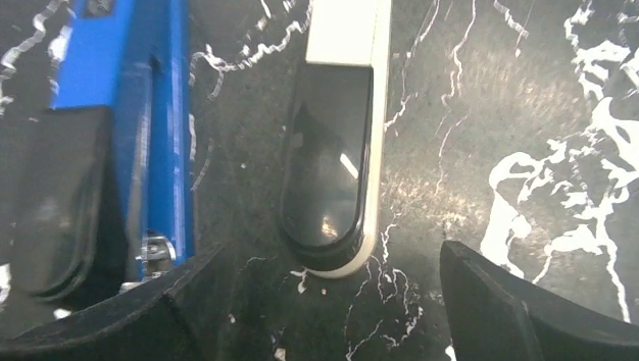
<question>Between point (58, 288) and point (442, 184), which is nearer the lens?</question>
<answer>Point (58, 288) is nearer the lens.</answer>
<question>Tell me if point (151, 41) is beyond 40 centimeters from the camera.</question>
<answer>no</answer>
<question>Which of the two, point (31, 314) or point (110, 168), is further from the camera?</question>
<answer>Point (31, 314) lies farther out.</answer>
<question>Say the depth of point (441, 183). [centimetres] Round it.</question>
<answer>Roughly 19 centimeters from the viewpoint.</answer>
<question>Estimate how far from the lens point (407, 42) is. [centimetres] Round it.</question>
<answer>Point (407, 42) sits about 20 centimeters away.</answer>
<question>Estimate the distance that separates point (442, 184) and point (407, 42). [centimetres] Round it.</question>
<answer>approx 7 centimeters</answer>
